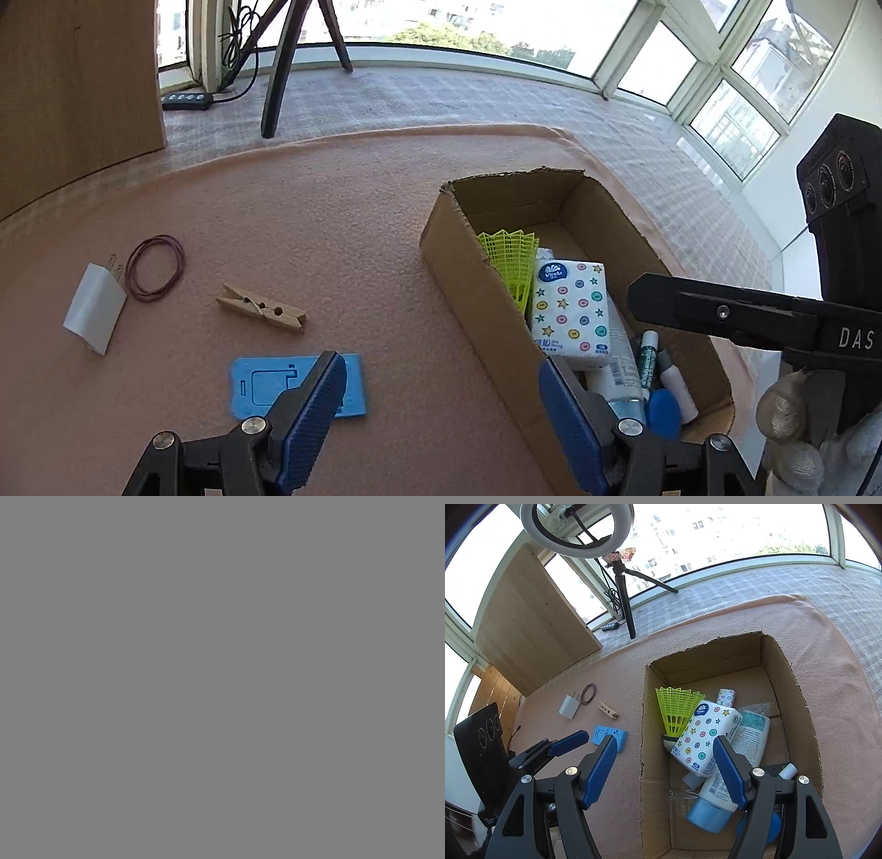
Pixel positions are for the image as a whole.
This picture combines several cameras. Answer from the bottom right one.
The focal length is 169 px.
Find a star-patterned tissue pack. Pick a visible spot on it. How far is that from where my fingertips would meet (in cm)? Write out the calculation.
Where the fingertips would meet: pixel (665, 740), depth ~ 12.9 cm
Star-patterned tissue pack: pixel (706, 736), depth ~ 16.3 cm
Ahead = object depth - fingertip depth = 16.3 - 12.9 = 3.4 cm
Right of the fingertips ~ 4.1 cm
Down from the fingertips ~ 0.7 cm
Total distance = sqrt(ahead**2 + right**2 + down**2) = sqrt(3.4**2 + 4.1**2 + 0.7**2) = 5.4 cm
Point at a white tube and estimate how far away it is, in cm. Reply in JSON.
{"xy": [749, 743], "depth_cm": 15.8}
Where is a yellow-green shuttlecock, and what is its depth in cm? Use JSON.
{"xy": [675, 709], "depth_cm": 19.6}
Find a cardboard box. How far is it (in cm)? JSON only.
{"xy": [797, 695], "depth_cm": 13.0}
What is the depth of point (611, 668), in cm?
37.2
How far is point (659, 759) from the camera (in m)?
0.20
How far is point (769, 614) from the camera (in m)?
0.26
